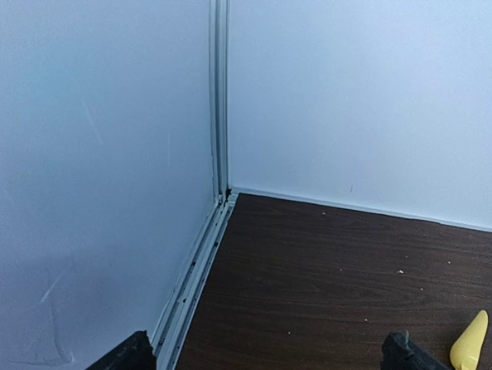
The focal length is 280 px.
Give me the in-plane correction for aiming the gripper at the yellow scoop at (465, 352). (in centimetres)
Right: 30.1 centimeters, then down: 23.9 centimeters.
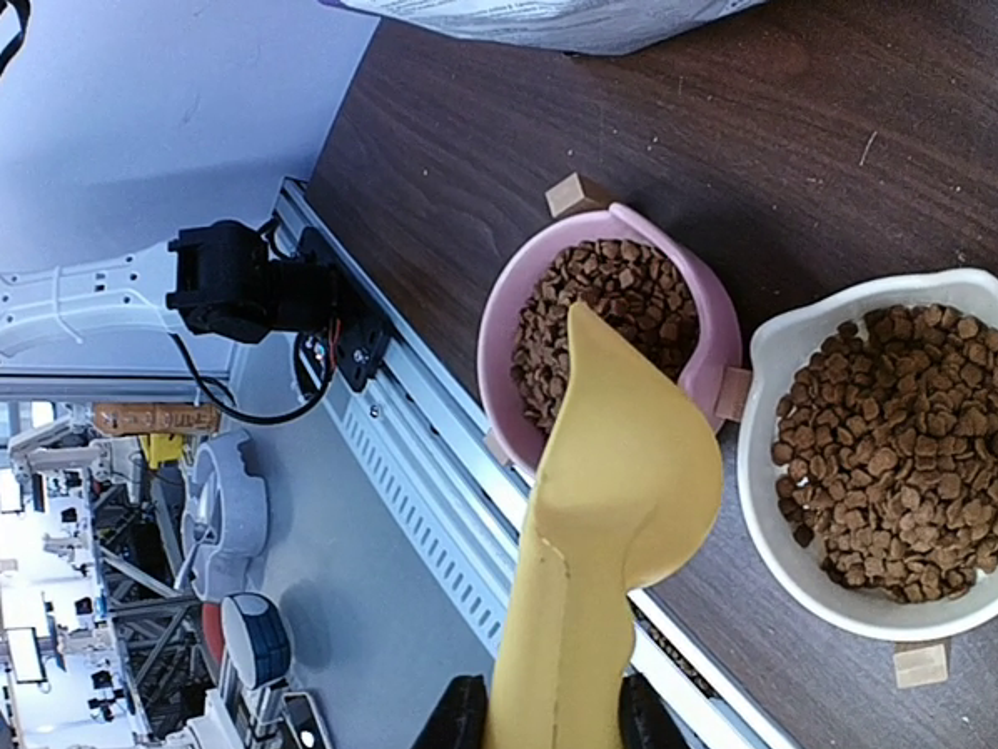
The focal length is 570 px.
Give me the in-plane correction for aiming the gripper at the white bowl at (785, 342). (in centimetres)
Right: 8.2 centimeters, then up: 3.0 centimeters.
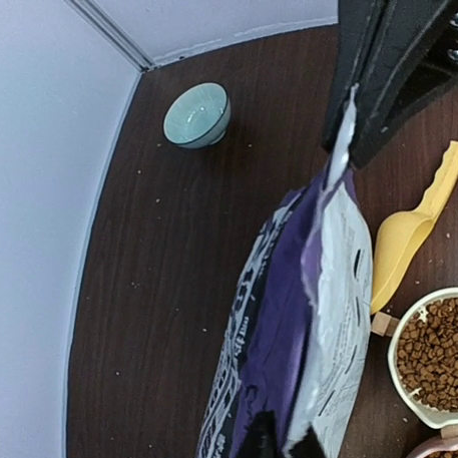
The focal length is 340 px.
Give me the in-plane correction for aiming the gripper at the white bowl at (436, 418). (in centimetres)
Right: 14.4 centimeters, then down: 16.2 centimeters.
